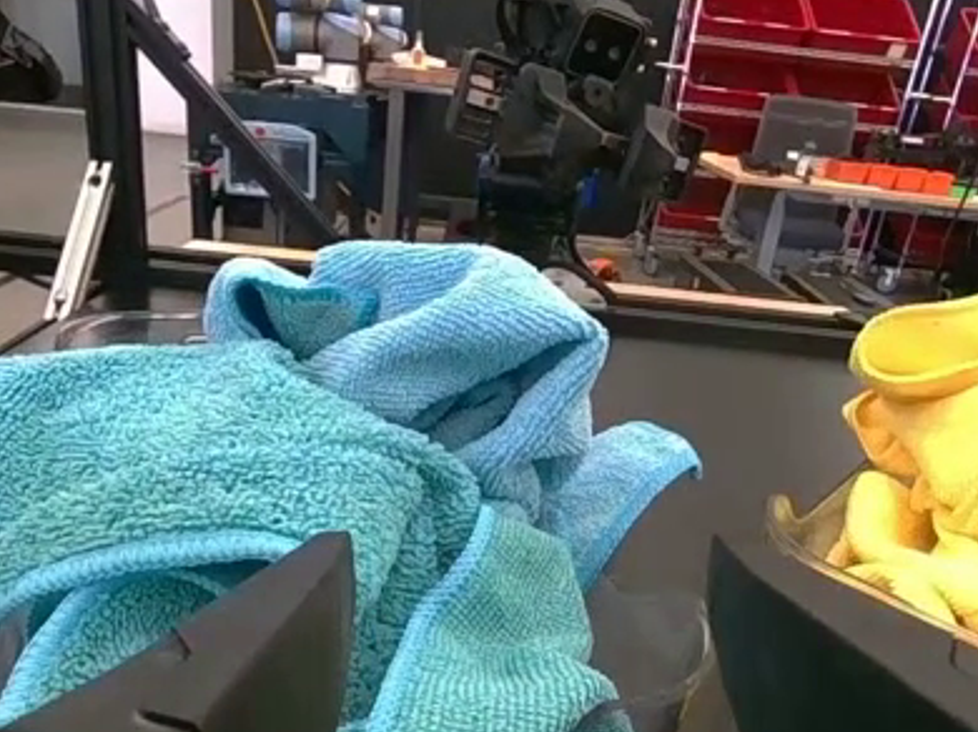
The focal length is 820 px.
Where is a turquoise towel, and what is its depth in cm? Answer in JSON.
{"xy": [136, 467], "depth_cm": 19.4}
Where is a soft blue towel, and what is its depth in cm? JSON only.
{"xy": [432, 329], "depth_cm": 21.9}
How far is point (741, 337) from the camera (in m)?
0.745
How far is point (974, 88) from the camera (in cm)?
353.3
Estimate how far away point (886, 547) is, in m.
0.282
